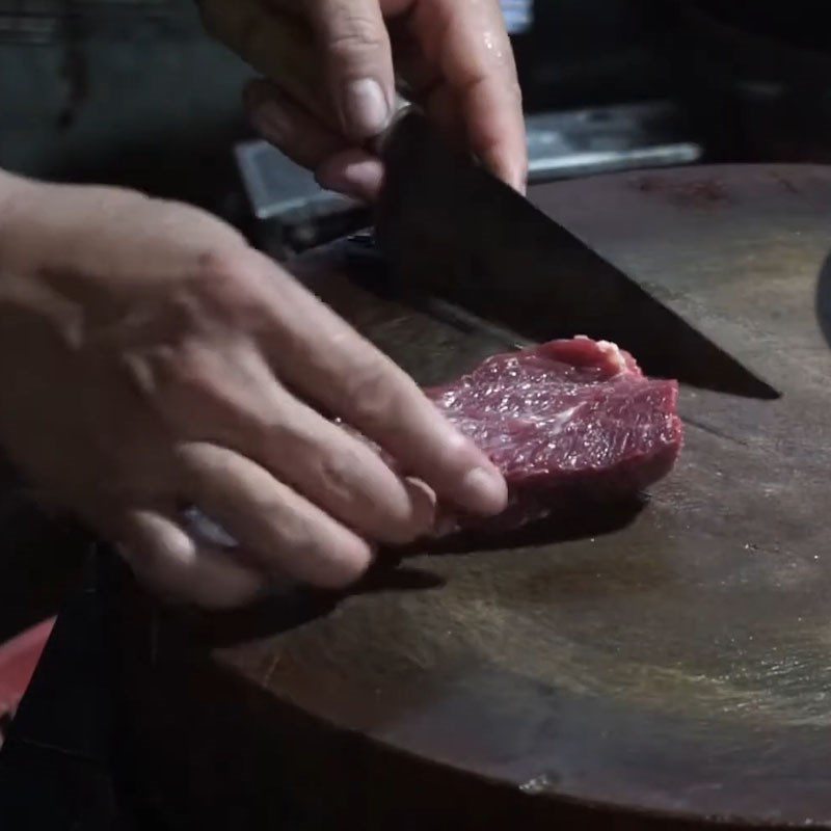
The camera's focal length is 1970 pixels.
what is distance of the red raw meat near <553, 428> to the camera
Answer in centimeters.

approx. 62.3 cm

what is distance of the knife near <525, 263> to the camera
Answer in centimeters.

approx. 69.8 cm

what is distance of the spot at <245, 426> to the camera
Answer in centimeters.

approx. 55.4 cm

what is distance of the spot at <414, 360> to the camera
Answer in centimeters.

approx. 68.9 cm

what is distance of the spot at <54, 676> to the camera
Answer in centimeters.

approx. 67.6 cm

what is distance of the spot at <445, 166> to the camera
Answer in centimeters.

approx. 69.9 cm

